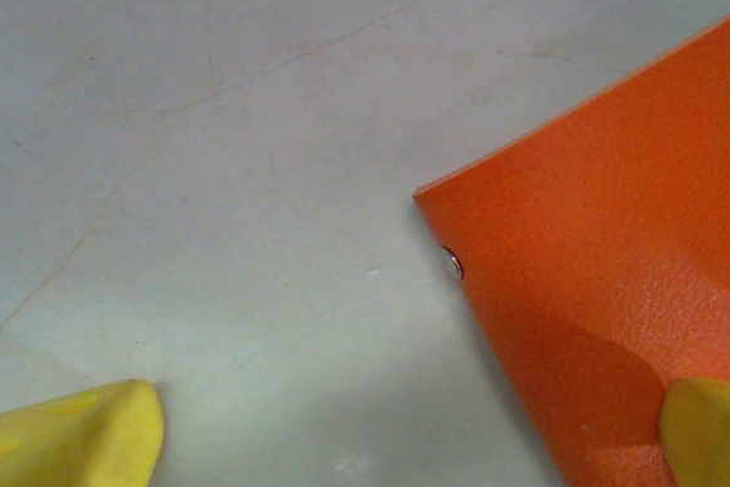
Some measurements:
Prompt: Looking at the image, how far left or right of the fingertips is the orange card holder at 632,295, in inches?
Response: Best guess: 1.5 in right.

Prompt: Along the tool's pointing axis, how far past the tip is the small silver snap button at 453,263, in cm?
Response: Around 1.0 cm forward.

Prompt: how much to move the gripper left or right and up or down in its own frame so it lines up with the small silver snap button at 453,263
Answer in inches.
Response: You'd move 0.3 in right and 1.0 in up.

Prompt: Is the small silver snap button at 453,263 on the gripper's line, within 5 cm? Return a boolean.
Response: True

